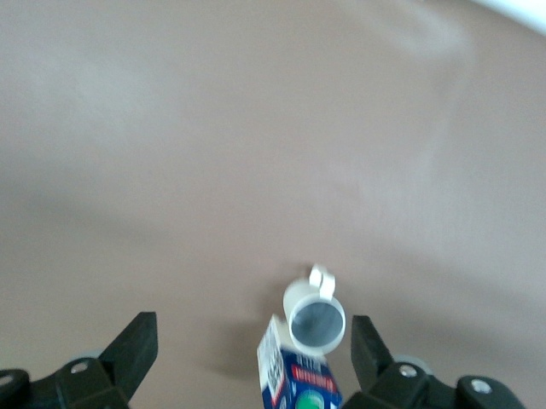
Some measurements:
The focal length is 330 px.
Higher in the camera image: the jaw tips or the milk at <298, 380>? The jaw tips.
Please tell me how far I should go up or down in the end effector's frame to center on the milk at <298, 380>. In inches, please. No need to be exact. Down: 7 inches.
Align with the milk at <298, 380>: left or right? Right.
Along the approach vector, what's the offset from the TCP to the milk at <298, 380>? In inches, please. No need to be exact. Roughly 9 inches.
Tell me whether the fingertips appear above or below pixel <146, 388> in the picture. Above.
